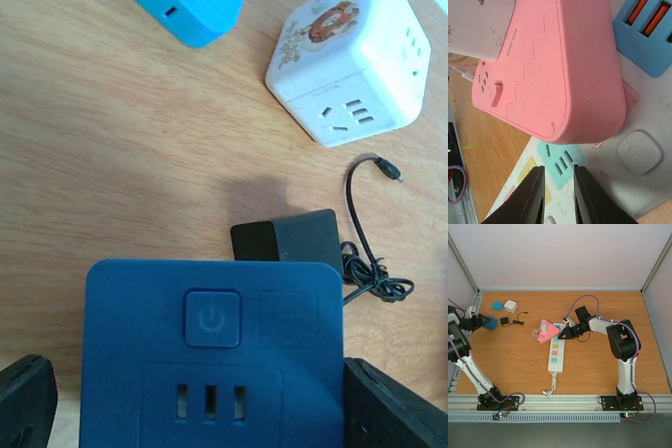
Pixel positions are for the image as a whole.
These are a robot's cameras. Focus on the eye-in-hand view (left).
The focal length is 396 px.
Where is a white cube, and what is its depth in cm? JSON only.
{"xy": [351, 66], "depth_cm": 17.1}
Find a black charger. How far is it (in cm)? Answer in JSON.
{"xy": [288, 239], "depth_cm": 16.8}
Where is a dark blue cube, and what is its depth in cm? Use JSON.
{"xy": [210, 383], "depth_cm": 8.1}
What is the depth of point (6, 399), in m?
0.075
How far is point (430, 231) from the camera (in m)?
0.328
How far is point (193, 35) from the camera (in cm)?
16.7
